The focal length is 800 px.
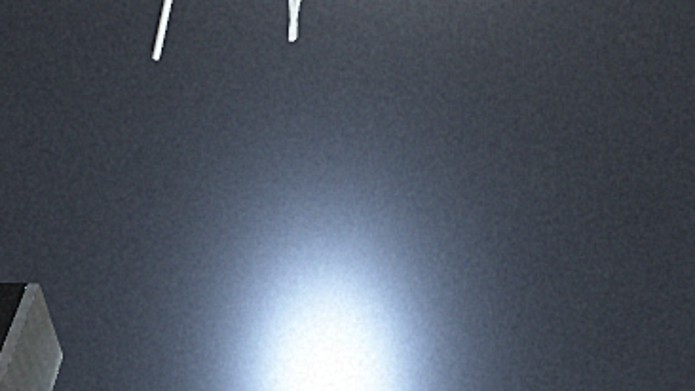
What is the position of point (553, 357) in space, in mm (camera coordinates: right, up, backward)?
(142, -112, -557)

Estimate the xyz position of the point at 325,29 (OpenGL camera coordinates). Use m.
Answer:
(-0.011, 0.083, -0.397)

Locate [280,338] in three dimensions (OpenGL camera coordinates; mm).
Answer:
(-46, -97, -539)

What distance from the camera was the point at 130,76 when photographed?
1.346 ft

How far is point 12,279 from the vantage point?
0.498 m

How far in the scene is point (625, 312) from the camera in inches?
20.88

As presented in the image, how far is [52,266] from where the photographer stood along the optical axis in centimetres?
49.2

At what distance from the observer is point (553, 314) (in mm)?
530

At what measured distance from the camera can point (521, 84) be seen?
420mm

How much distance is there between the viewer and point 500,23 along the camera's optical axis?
1.307ft

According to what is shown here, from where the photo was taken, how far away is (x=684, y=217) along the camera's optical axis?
0.481 m

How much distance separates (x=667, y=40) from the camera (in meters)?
0.407
